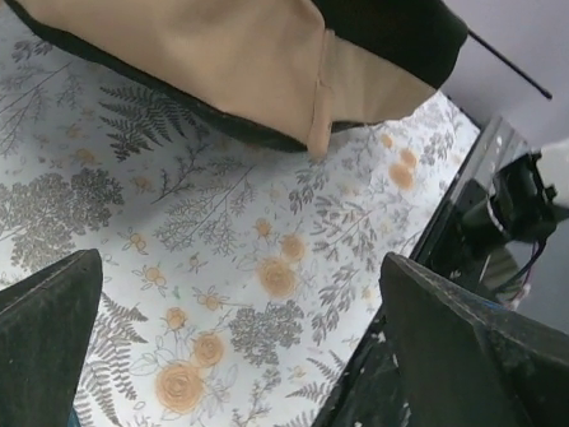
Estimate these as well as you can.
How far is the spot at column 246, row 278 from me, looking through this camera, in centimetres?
Approximately 48.5 centimetres
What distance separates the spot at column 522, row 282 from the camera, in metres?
Approximately 0.696 metres
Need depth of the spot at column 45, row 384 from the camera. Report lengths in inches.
Approximately 4.1 inches
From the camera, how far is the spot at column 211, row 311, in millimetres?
Approximately 451 millimetres
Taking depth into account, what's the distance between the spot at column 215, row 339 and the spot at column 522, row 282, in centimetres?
Approximately 45.8 centimetres
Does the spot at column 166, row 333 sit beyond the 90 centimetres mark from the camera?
No
